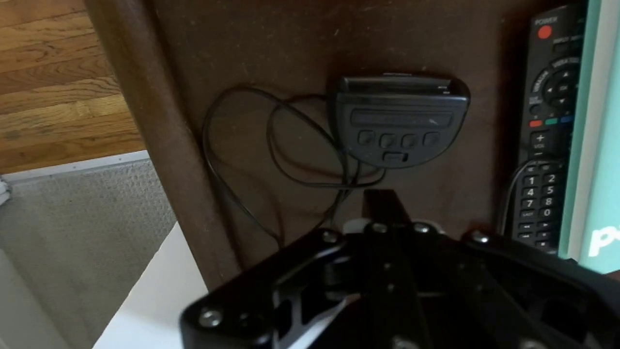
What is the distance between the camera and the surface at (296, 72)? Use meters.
0.274 meters
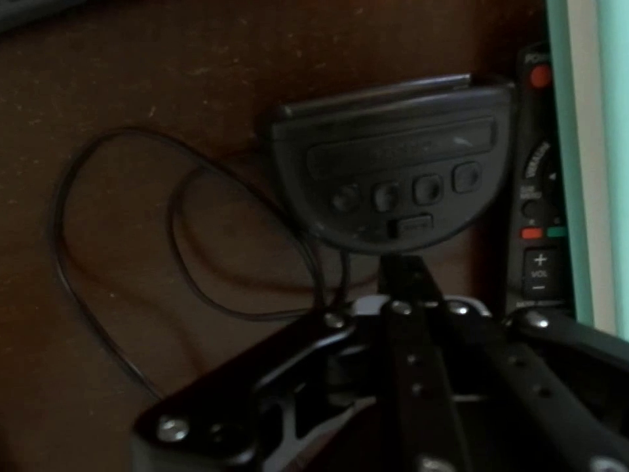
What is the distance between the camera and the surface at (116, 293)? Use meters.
0.226 meters
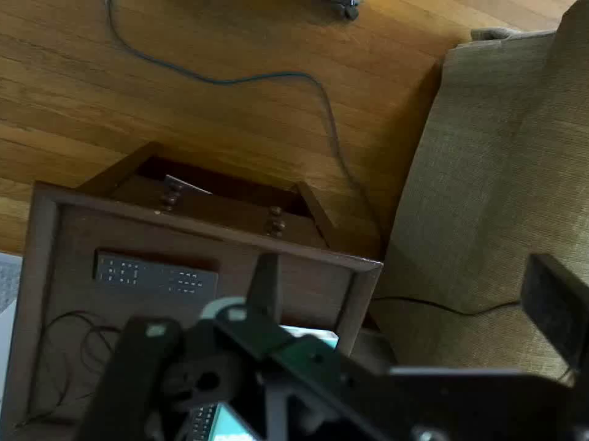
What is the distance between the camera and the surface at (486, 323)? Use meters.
0.796 meters
